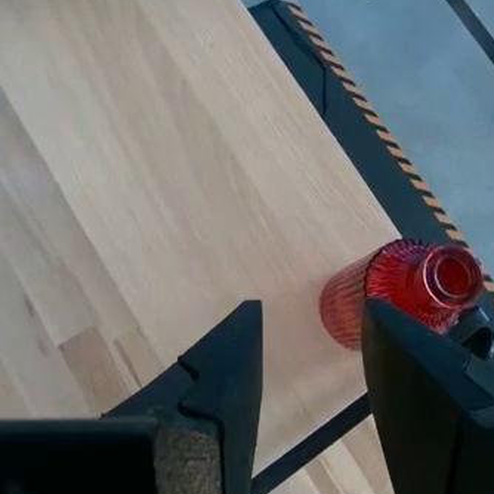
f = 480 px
Tell me whether the jaws would still fall short of the red vase at pixel (401,289) once pushed 7cm along their axis. Yes.
Which direction, left or right, aligns the end effector with the red vase at pixel (401,289)? Right.
